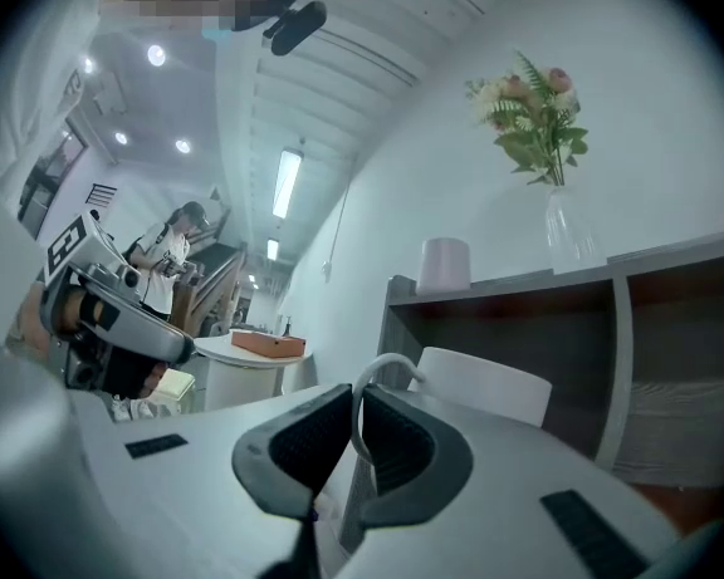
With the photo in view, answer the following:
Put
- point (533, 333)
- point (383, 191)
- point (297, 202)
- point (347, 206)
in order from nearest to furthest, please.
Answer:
point (533, 333) < point (383, 191) < point (347, 206) < point (297, 202)

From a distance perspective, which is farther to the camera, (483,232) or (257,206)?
(257,206)

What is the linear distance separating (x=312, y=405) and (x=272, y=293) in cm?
457.7

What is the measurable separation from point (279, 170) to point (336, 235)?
1243 mm

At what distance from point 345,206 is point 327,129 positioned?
1.059m

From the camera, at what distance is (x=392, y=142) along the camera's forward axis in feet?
3.396

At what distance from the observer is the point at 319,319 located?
1316mm

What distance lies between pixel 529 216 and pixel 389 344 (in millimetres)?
352

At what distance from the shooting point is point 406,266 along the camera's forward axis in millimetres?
578

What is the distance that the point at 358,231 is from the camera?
110.4 centimetres

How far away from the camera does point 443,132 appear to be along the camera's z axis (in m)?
0.565

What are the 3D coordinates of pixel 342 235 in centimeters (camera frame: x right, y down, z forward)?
(-15.2, -42.4, 144.9)

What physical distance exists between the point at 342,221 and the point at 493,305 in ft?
5.090

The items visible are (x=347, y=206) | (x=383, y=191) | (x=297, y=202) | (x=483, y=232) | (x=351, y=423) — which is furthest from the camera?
(x=297, y=202)

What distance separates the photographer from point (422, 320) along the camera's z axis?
384 millimetres

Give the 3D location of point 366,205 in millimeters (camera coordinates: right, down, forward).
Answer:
(27, -521, 1116)

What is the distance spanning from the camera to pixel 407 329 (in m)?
0.362

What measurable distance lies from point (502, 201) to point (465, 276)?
0.713 ft

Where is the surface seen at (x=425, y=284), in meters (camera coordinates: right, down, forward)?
(0.100, -0.008, 0.291)

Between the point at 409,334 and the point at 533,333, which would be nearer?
the point at 533,333

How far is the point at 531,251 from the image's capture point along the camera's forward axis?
255 millimetres

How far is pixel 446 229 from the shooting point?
45.8 cm

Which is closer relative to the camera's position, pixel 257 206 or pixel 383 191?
pixel 383 191
